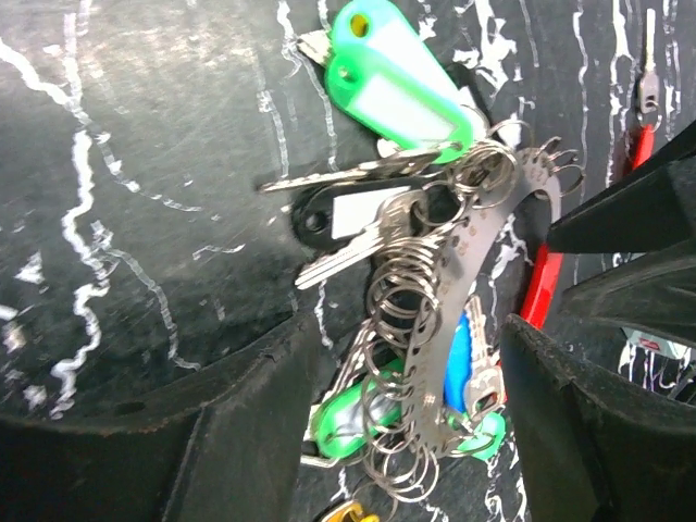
Is the blue key less than 4 inches from where the fingers end?
A) Yes B) No
A) Yes
